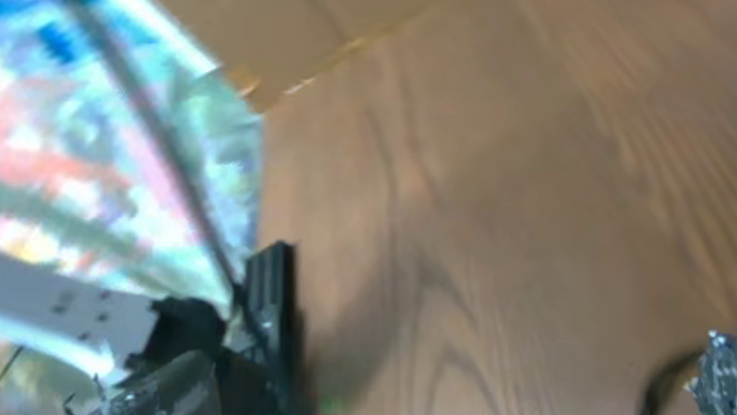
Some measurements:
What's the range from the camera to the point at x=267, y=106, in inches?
41.0 in
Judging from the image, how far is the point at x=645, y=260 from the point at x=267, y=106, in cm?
74.0 cm
